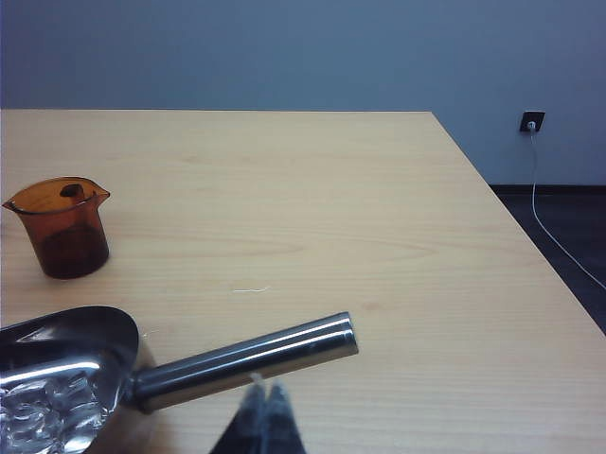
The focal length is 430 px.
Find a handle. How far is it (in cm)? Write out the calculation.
Location: (325, 340)
Endpoints: (133, 394), (352, 331)
Span in pixels = √((352 - 133)² + (394 - 331)²) = 228 px
True span ≈ 9.9 cm
Depth = focal length · true span / span in pixels = 430 · 9.9 / 228 = 18.7 cm
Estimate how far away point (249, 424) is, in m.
0.084
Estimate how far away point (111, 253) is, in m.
0.365
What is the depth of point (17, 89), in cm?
164.8
